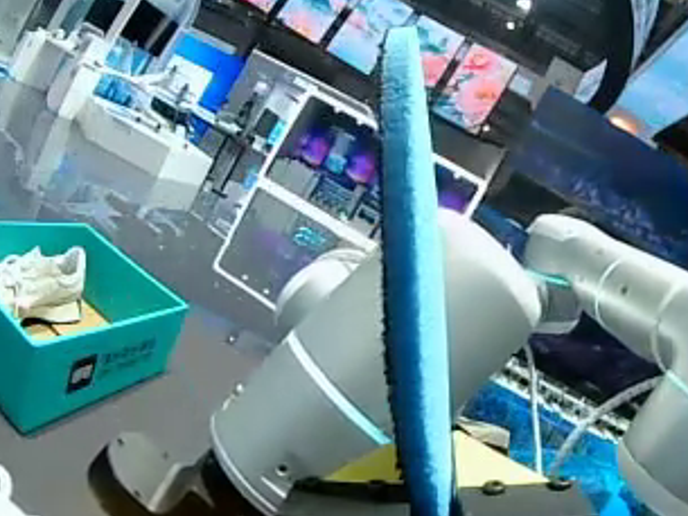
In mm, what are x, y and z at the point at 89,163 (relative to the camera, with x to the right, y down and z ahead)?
(-2656, -931, 4323)

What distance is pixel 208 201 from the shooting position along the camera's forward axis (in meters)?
5.93

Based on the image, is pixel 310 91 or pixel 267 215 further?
pixel 310 91

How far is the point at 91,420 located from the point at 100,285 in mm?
325

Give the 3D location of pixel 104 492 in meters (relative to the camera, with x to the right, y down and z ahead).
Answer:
(-0.146, 0.130, 0.227)

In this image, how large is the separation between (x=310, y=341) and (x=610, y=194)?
7.583ft

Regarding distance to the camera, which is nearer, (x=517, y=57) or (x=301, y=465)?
(x=301, y=465)

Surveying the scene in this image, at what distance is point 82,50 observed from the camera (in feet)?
15.63

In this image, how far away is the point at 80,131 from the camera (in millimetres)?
5037

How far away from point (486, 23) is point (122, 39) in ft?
17.26

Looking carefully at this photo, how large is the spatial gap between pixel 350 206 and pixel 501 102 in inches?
109.60

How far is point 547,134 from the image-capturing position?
2164 mm

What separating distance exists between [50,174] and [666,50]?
6.06 m

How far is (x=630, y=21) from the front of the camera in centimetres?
434.8

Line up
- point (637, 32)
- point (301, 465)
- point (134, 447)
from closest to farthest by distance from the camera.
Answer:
point (301, 465) < point (134, 447) < point (637, 32)

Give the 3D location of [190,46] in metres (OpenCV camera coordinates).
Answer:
(-2.467, -3.121, 6.491)

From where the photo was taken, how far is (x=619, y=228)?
2094 mm

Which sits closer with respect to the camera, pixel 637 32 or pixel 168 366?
pixel 168 366

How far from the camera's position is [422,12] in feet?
22.18

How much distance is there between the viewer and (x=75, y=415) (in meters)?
0.59

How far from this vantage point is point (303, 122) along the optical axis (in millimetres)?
6884

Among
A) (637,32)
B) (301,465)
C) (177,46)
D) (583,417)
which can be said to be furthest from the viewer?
(177,46)

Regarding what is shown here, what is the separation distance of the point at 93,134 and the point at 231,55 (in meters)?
2.70
